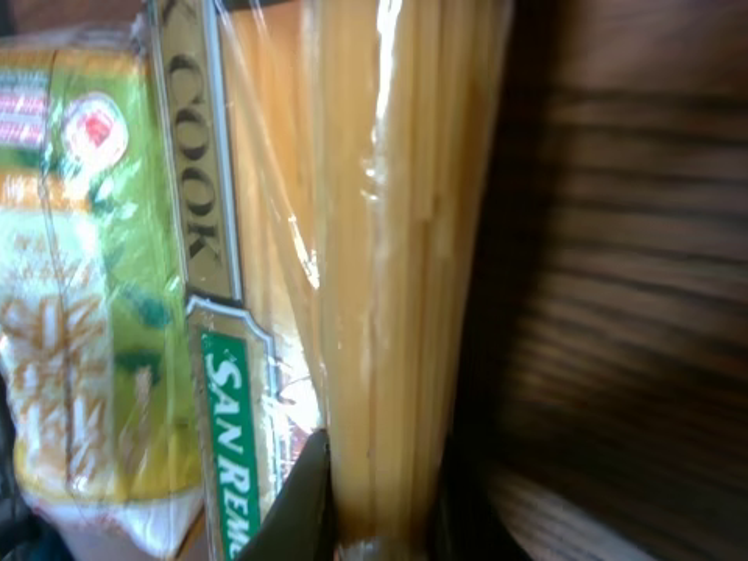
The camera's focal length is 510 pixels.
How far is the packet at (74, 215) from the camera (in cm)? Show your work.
Actual span ≈ 12.0 cm
Edge pixels: (57, 31), (103, 530)
Span in the image = √((103 − 57)² + (530 − 31)²) = 501 px
Distance from the camera = focal length × actual span / span in the image = 510 × 12.0 / 501 = 12.2 cm
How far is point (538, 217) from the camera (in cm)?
8.5
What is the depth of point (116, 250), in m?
0.116
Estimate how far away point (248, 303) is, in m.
0.096
